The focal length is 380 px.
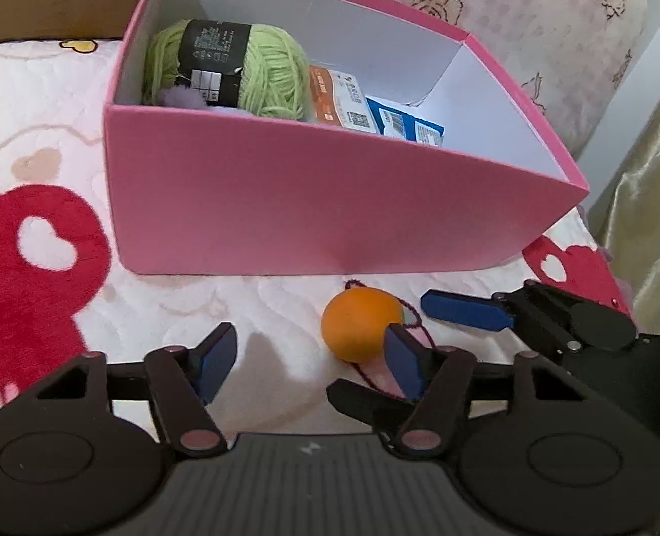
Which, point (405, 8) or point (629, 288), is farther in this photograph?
point (629, 288)

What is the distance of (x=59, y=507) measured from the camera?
38 millimetres

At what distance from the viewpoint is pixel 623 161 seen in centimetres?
68.2

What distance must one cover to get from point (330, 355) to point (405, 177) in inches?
4.07

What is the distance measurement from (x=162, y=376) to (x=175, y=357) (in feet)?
0.044

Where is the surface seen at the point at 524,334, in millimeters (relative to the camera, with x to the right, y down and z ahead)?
(105, 37, 182)

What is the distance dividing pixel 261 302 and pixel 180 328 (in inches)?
1.87

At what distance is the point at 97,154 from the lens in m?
0.202

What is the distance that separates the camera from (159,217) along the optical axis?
14.5cm

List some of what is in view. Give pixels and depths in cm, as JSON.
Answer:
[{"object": "orange egg-shaped sponge", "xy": [363, 330], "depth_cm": 18.7}, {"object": "bear-print blanket", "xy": [0, 157], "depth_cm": 16.6}, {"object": "pink box", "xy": [304, 214], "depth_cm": 16.7}]

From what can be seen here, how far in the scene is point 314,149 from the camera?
13.1 centimetres

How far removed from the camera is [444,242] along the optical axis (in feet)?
0.744

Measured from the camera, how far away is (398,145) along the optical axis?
13.7 cm

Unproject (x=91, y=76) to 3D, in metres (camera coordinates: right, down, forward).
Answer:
(-0.189, -0.151, 0.227)

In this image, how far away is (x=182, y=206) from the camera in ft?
0.466

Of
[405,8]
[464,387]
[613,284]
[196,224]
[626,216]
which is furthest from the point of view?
[626,216]

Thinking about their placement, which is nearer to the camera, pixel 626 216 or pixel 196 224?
pixel 196 224

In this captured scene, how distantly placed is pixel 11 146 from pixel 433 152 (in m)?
0.256
